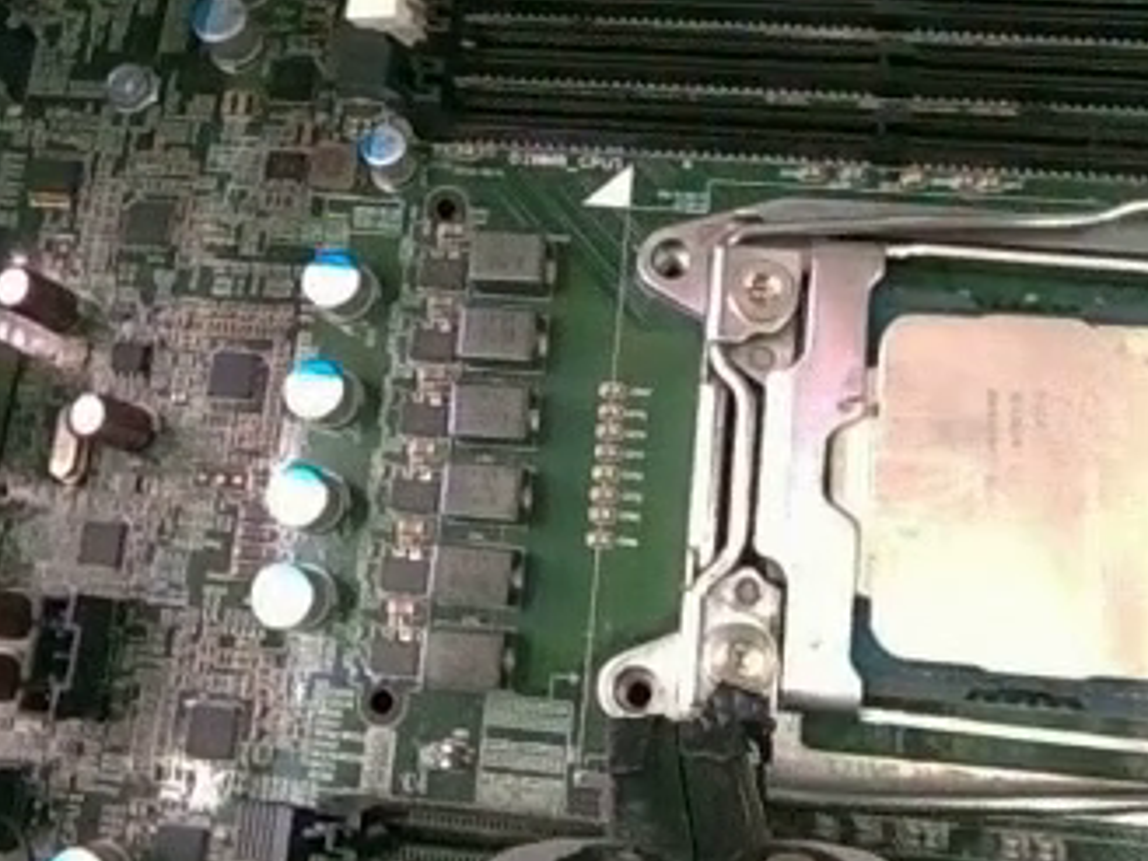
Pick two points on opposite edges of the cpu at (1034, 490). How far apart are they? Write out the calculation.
True span: about 4.4 cm
Endpoints: (1034, 316), (1034, 677)
Apparent span = 677 - 316 = 361 px
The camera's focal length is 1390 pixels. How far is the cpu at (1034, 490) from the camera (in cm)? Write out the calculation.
Distance = focal length * true span / apparent span = 1390 * 4.4 / 361 = 16.9 cm
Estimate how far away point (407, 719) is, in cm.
17.6
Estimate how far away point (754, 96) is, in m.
0.20
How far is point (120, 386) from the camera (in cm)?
19.4
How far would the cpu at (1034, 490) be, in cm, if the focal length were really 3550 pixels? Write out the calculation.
Distance = focal length * true span / apparent span = 3550 * 4.4 / 361 = 43.3 cm
